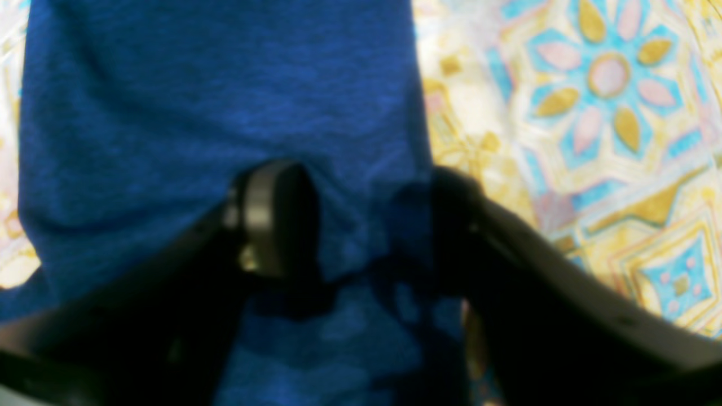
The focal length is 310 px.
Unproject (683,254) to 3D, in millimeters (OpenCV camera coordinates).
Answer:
(126, 20, 119)

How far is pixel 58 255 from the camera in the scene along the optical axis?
96 millimetres

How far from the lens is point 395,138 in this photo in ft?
0.32

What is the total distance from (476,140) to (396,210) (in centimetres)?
4.2

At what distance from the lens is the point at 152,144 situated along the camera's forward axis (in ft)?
0.32

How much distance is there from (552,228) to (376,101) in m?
0.08

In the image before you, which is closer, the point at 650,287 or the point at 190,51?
the point at 190,51

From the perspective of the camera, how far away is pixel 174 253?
6.9 cm

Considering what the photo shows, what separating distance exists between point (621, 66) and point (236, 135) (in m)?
0.14

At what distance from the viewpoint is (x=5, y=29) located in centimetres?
10.9

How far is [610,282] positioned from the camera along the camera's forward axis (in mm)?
118

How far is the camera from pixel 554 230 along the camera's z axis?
0.380 feet

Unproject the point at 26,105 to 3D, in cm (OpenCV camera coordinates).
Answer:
(-10.6, -3.1, 9.6)

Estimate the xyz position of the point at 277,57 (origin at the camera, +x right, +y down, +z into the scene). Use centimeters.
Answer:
(-2.7, -4.6, 9.8)

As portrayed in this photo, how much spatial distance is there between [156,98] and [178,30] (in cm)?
2.3

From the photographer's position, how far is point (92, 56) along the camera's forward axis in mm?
96

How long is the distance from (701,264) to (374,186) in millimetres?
135

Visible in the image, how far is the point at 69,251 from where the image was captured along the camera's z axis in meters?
0.10

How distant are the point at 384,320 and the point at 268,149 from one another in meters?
0.07
